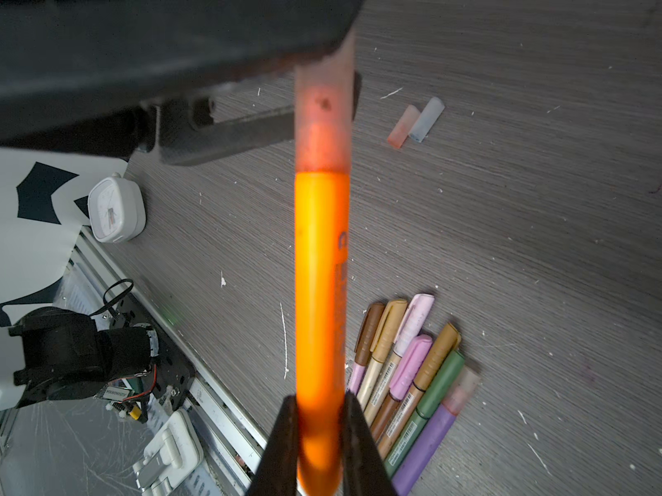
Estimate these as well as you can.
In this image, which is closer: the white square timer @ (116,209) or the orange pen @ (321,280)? The orange pen.
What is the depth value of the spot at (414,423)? 23.9 cm.
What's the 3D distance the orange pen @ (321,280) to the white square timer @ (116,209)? 49.7 cm.
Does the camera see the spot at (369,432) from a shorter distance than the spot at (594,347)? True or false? True.
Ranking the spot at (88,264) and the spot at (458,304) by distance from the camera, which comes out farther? The spot at (88,264).
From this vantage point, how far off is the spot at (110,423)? 42.8 cm.
